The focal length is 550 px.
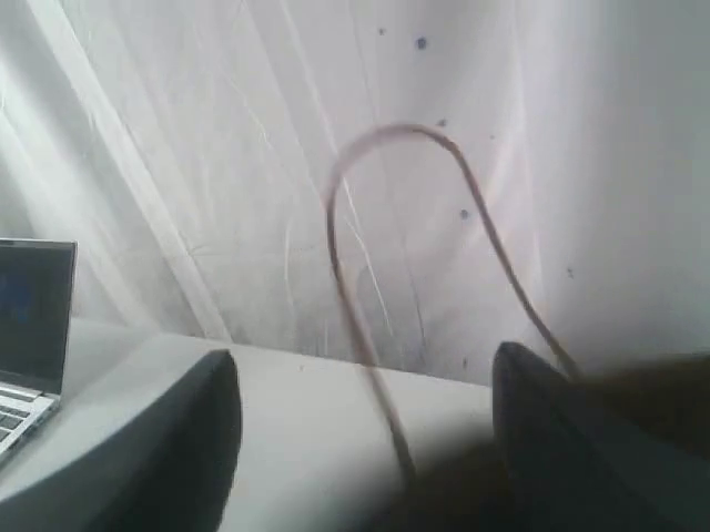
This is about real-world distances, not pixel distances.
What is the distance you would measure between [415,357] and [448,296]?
0.455ft

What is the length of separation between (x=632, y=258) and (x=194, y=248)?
0.600 m

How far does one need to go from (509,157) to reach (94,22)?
500mm

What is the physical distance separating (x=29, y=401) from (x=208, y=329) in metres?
0.331

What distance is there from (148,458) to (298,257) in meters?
0.670

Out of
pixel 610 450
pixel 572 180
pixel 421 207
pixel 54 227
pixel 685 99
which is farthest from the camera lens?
pixel 54 227

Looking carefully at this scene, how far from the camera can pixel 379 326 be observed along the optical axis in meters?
0.749

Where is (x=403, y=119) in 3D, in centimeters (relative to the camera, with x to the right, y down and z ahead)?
(4.9, -12.3, 54.3)

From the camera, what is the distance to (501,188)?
0.533 meters

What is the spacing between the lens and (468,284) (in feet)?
2.053

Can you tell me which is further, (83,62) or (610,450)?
(83,62)

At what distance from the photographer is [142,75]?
665 mm

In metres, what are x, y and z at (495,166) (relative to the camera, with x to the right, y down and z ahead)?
(0.135, -0.073, 0.524)

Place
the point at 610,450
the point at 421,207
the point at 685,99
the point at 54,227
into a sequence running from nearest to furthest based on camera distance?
1. the point at 610,450
2. the point at 685,99
3. the point at 421,207
4. the point at 54,227

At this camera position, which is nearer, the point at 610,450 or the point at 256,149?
the point at 610,450

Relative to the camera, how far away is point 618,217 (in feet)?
1.578

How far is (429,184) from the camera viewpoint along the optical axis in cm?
57.4

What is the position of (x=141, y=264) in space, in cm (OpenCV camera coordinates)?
(-35.8, 3.6, 92.6)

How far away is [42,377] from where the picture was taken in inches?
27.22

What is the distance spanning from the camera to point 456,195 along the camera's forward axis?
1.856 ft

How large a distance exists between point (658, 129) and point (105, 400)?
629mm

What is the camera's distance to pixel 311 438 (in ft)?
1.698

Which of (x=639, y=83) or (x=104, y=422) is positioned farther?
(x=104, y=422)
